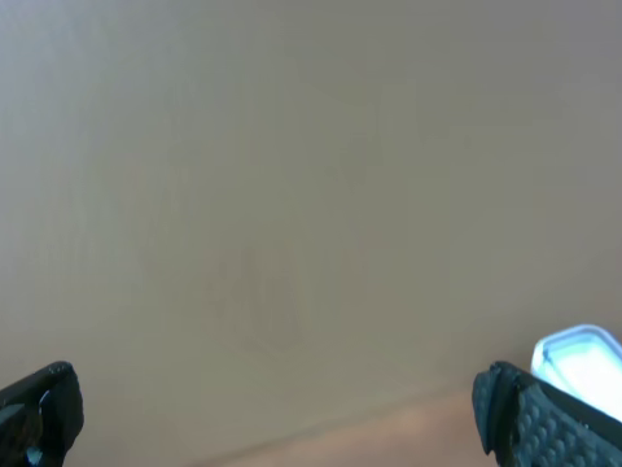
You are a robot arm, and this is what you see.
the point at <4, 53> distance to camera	37 centimetres
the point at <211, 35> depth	39 centimetres
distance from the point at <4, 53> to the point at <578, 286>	69 centimetres
